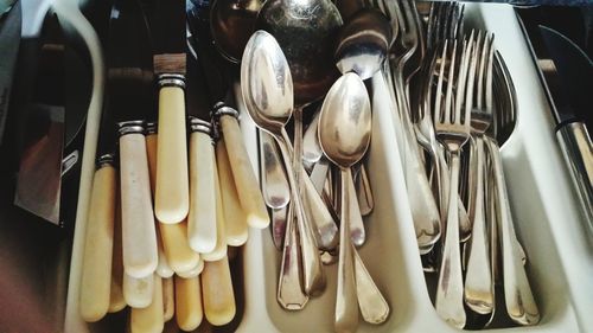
The camera sees the silver handle at x=511, y=253 at a depth of 54 centimeters.
From the spoon bowl at x=267, y=83 to the silver handle at x=511, y=253 it is 19 centimeters.
Between point x=202, y=185 and point x=563, y=153, the one that lies farther from the camera is point x=563, y=153.
